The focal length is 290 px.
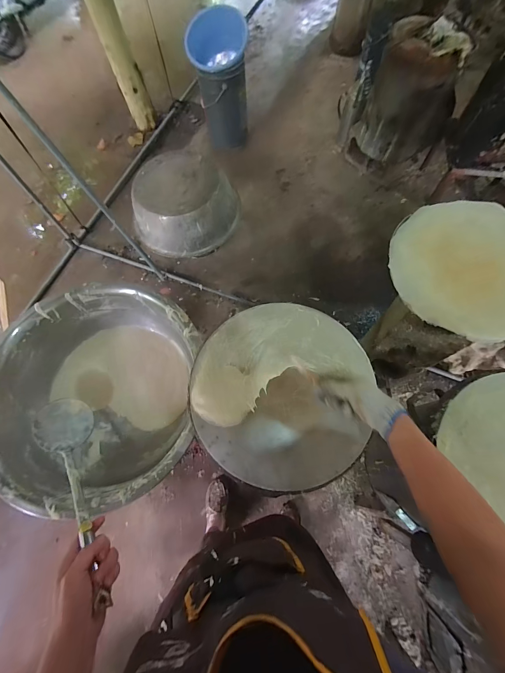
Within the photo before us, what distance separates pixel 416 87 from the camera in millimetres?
1380

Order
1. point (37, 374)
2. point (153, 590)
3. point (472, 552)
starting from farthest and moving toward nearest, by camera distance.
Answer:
point (153, 590) > point (37, 374) > point (472, 552)

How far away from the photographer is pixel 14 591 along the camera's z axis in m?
1.19

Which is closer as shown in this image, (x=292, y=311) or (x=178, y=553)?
(x=292, y=311)

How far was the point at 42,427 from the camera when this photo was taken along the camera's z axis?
521 millimetres

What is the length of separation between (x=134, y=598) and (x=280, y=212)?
208.7 cm

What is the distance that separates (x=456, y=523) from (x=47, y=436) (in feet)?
2.12

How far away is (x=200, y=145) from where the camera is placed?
2.09 meters

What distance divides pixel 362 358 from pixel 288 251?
4.059ft

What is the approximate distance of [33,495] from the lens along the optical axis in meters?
0.63

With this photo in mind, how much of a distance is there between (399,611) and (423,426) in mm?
969

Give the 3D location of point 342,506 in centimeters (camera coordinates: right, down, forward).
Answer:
(38.9, 73.4, 123.5)

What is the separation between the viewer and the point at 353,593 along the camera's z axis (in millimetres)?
1115

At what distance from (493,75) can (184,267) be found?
1.78 metres

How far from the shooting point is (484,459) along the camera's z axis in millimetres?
534

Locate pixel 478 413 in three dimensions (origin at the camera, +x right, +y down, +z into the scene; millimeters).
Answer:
(442, 151, 560)

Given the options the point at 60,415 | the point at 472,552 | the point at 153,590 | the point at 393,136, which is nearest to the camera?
the point at 472,552

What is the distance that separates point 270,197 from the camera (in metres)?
1.88

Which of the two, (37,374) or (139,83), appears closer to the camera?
(37,374)

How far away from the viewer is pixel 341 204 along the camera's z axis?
195.7cm

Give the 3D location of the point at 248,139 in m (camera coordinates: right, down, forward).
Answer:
(-0.028, -1.485, 2.157)

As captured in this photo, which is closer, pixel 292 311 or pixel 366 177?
pixel 292 311

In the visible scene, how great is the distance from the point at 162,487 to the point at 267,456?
0.94 meters
